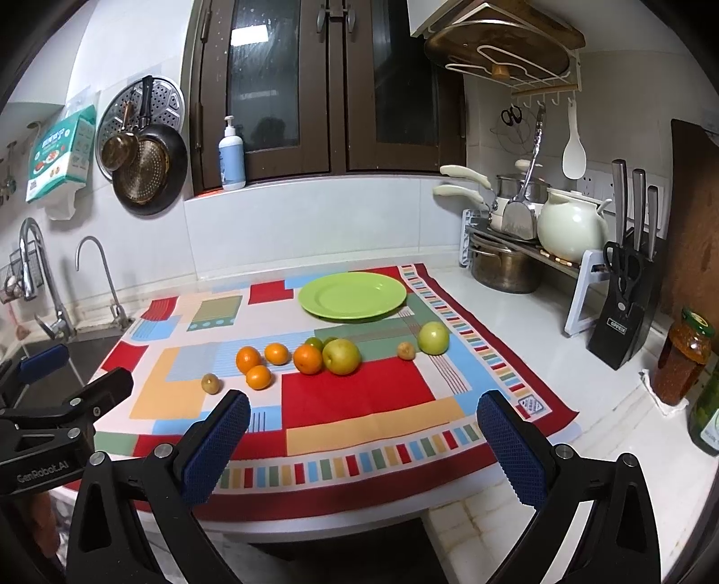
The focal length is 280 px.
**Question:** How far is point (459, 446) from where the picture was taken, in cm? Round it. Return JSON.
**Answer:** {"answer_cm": 26}

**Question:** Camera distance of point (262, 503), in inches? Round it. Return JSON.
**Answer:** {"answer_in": 8}

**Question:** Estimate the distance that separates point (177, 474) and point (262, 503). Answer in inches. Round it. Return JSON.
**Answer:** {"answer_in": 8}

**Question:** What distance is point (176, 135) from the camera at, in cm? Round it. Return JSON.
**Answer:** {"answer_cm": 43}

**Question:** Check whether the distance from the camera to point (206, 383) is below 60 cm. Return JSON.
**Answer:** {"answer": true}

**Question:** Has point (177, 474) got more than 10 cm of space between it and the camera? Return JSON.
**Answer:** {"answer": false}

